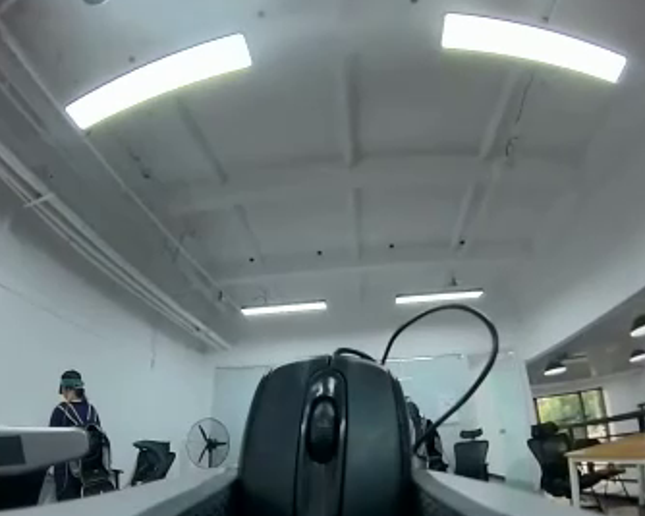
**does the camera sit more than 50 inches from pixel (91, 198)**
Yep.

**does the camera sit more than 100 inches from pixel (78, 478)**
Nope.

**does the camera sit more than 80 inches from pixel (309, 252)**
Yep.

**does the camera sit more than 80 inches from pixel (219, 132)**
Yep.

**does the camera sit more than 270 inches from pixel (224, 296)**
Nope.

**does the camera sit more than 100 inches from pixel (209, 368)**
Yep.

